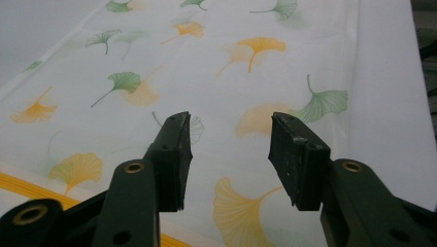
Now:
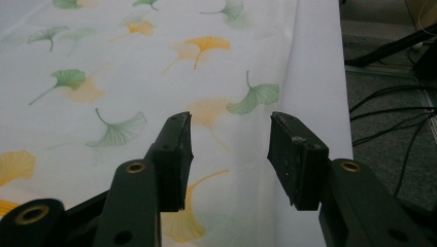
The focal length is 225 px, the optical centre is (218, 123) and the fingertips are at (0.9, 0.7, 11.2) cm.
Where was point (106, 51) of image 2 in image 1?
[158, 54]
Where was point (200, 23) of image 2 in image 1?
[251, 22]
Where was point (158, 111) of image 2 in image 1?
[215, 117]
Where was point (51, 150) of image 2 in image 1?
[114, 153]
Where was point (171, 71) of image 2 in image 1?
[225, 74]
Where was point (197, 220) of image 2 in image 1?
[267, 237]
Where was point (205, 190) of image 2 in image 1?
[274, 204]
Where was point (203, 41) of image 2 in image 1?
[256, 43]
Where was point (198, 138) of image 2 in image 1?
[257, 146]
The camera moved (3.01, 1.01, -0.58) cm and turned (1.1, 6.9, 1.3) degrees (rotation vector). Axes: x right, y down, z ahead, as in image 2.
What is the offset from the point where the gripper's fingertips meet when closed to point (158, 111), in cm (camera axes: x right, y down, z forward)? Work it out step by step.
Match in image 1: (215, 117)
Lens distortion: small
With the camera's turn undone = (215, 117) rotated by (-1.1, -6.9, -1.3) degrees = (188, 122)
Shift in x = 188 - 158 = 30 px
Pixels from centre = 188 - 218 = -30 px
Depth = (focal length · move right - pixels from centre · move ahead) / shift = (225 · 3.01 - (-30) · (-0.58)) / 30 = (677.25 - 17.4) / 30 = 659.85 / 30 = 22.0 cm
Right of the camera = (x - centre x) · depth / focal length = (158 - 218) · 22.0 / 225 = -5.9 cm
Down from the camera = (y - centre y) · depth / focal length = (111 - 123) · 22.0 / 225 = -1.2 cm
From the fingertips = (right, down, depth) - fingertips = (-5.9, -1.2, 22.0) - (0.9, 0.7, 11.2) = (-6.8, -1.9, 10.8) cm
Between the fingers? no
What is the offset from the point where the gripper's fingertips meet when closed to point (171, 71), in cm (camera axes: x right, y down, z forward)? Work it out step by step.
Match in image 1: (225, 74)
Lens distortion: small
With the camera's turn undone = (225, 74) rotated by (-1.1, -6.9, -1.3) degrees = (197, 78)
Shift in x = 197 - 171 = 26 px
Pixels from centre = 197 - 218 = -21 px
Depth = (focal length · move right - pixels from centre · move ahead) / shift = (225 · 3.01 - (-21) · (-0.58)) / 26 = (677.25 - 12.18) / 26 = 665.07 / 26 = 25.6 cm
Right of the camera = (x - centre x) · depth / focal length = (171 - 218) · 25.6 / 225 = -5.3 cm
Down from the camera = (y - centre y) · depth / focal length = (71 - 123) · 25.6 / 225 = -5.9 cm
From the fingertips = (right, down, depth) - fingertips = (-5.3, -5.9, 25.6) - (0.9, 0.7, 11.2) = (-6.2, -6.6, 14.4) cm
Between the fingers? no
